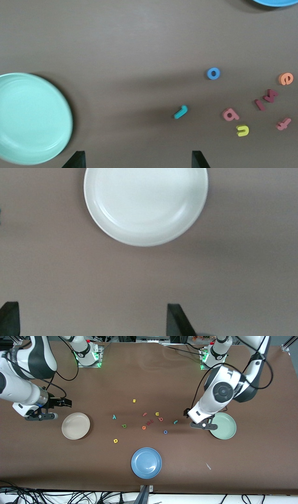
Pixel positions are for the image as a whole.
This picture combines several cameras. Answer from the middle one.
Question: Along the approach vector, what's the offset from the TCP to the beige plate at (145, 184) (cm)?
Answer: about 26.6 centimetres

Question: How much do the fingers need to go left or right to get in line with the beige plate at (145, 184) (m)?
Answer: 0.069 metres to the right

